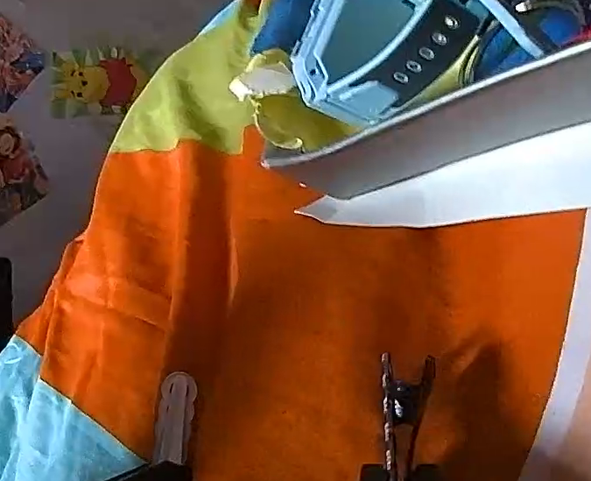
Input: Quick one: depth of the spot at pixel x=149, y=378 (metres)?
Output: 0.245 meters.
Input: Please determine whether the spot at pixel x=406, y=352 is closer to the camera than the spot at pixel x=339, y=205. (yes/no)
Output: Yes
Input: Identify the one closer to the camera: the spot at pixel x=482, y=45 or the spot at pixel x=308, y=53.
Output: Looks like the spot at pixel x=482, y=45.
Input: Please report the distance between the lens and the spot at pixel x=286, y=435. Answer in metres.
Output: The depth is 0.147 meters.
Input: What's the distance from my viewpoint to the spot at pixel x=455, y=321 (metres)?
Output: The spot at pixel x=455, y=321 sits about 0.144 meters away.
